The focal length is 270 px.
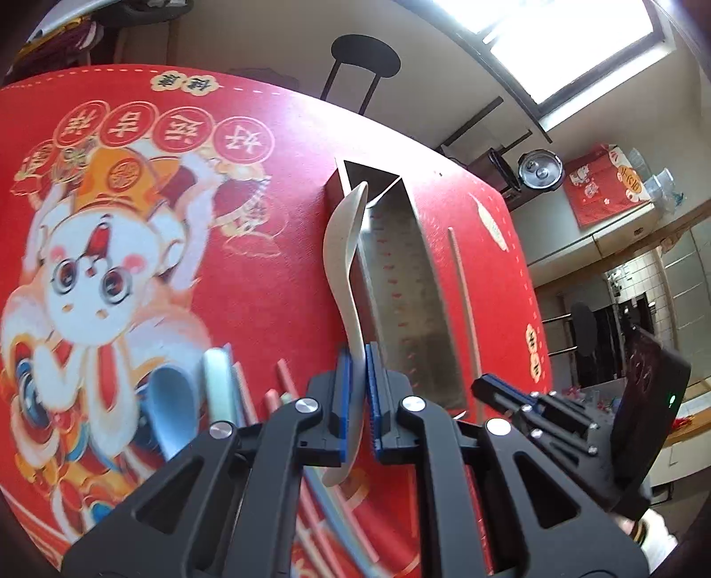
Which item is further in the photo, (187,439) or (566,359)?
(566,359)

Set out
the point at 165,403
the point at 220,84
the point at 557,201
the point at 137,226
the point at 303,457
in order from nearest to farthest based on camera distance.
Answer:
the point at 303,457, the point at 165,403, the point at 137,226, the point at 220,84, the point at 557,201

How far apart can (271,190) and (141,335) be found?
0.597 feet

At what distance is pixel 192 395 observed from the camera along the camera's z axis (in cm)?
14.6

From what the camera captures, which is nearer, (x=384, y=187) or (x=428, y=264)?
(x=428, y=264)

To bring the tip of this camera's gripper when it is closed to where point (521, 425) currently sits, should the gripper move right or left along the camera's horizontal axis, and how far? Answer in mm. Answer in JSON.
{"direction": "right", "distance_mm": 109}

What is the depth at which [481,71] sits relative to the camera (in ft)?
2.763

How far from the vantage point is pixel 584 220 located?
1.202 m

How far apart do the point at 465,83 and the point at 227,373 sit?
1.369 metres

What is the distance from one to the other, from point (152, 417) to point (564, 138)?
80.57 inches

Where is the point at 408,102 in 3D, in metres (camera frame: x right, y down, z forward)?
(0.245, -0.845, 1.039)

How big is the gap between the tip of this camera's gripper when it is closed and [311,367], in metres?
0.100

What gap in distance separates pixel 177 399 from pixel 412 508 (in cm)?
24.7

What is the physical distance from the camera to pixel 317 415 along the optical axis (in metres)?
0.072

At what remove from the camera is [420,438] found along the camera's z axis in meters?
0.066

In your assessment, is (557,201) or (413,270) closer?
(413,270)

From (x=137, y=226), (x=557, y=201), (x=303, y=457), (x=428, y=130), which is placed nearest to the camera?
(x=303, y=457)

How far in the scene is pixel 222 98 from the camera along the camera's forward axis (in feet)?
0.843

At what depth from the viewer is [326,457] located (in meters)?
0.062

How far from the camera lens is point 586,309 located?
2.967 ft

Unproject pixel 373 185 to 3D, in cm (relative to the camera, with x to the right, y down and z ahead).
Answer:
(2.1, -11.9, 31.0)

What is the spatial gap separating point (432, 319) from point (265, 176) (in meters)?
0.229

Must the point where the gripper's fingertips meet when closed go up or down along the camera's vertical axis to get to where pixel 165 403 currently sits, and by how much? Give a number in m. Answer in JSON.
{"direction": "down", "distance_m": 0.042}

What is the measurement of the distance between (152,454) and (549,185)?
1.630 m

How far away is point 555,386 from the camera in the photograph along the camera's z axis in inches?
86.95

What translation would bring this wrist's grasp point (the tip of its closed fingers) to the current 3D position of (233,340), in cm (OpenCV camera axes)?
(-9.3, 0.7, 6.0)

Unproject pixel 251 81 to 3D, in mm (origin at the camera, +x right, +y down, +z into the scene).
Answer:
(-149, -295, 292)
